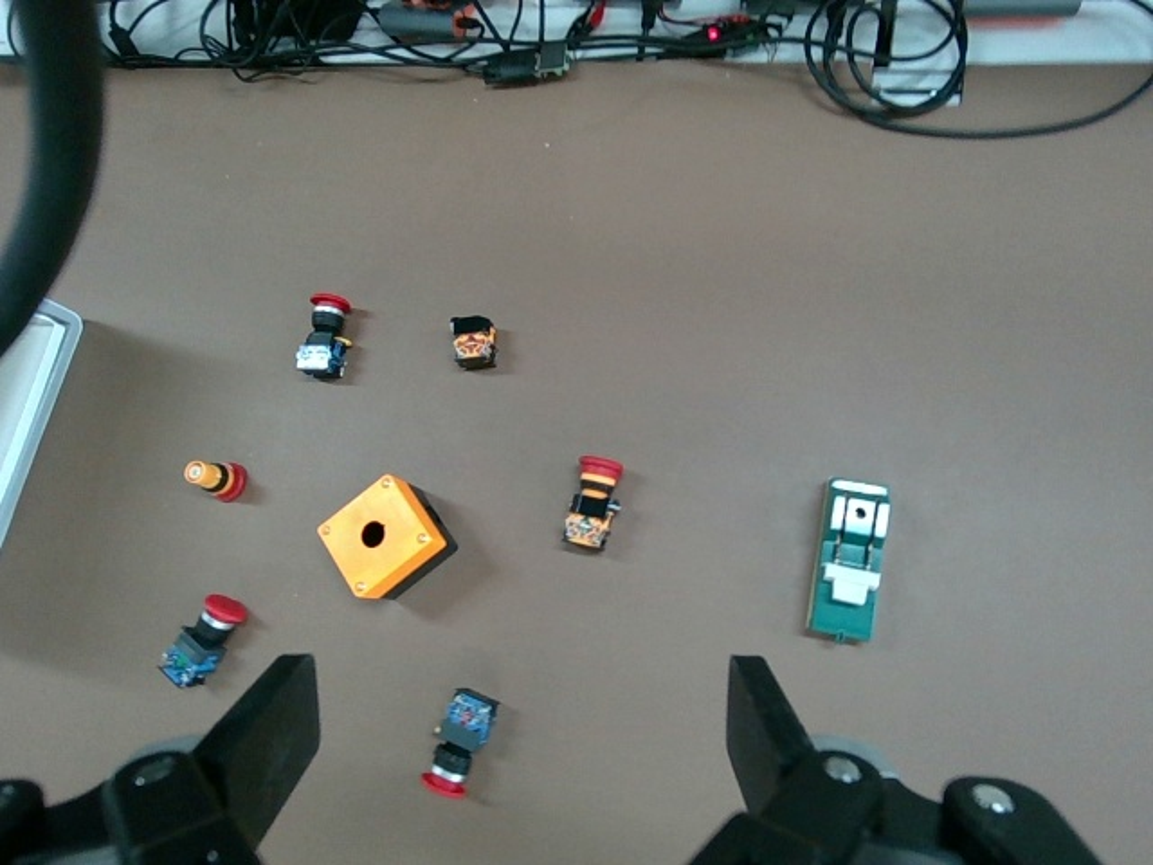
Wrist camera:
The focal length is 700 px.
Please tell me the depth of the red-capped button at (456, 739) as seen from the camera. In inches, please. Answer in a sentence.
Relative to the camera, the red-capped button at (456, 739) sits at a depth of 21.7 in.
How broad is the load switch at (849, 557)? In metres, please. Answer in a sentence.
The real-world width of the load switch at (849, 557) is close to 0.046 m.
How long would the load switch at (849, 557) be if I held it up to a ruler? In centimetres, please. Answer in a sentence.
The longest visible dimension of the load switch at (849, 557) is 12.0 cm.
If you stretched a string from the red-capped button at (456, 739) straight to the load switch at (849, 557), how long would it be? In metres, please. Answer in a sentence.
The distance of the red-capped button at (456, 739) from the load switch at (849, 557) is about 0.337 m.
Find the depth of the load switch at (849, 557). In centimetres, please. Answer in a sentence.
The distance from the camera to the load switch at (849, 557) is 52.5 cm.
